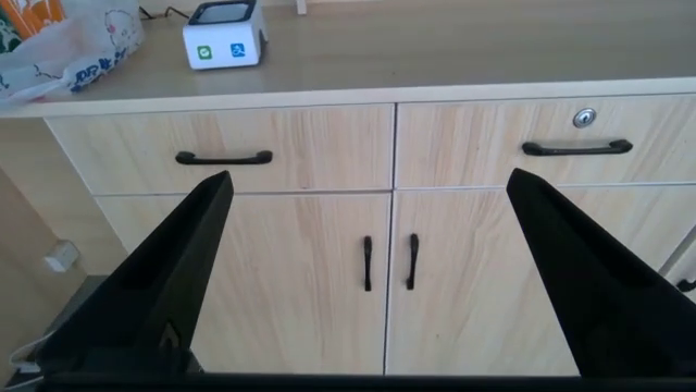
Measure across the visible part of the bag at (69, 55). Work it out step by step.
Real size ≈ 8.9 cm
Edge pixels: (62, 20), (77, 92)
Size in pixels = √((77 - 62)² + (92 - 20)²) = 74 px
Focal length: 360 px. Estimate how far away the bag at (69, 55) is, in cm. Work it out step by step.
Distance from the camera = focal length · real size / size in pixels = 360 · 8.9 / 74 = 43.3 cm
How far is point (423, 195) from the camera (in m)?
0.519
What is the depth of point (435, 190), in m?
0.513
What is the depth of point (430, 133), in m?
0.453
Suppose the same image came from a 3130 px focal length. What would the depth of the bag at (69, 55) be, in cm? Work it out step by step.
Distance from the camera = focal length · real size / size in pixels = 3130 · 8.9 / 74 = 376.4 cm
